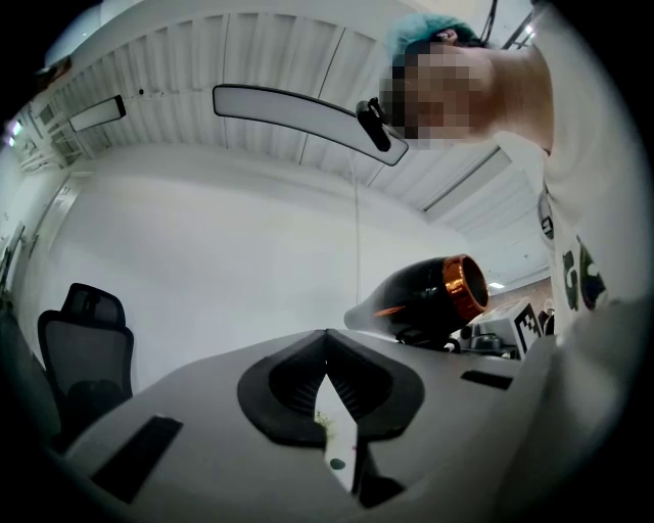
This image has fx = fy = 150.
### Camera-to-spot at pixel (312, 272) range, in feet? Format: JSON
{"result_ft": 3.0}

### Camera-to-spot at pixel (299, 149) range, in feet? Format: JSON
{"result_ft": 3.8}

### Camera-to-spot at pixel (332, 176) range, in feet? Format: JSON
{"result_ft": 4.3}

### Camera-to-spot at pixel (381, 172) range, in feet? Format: JSON
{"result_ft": 4.3}

### Camera-to-spot at pixel (275, 129) range, in feet? Format: JSON
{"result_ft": 3.2}

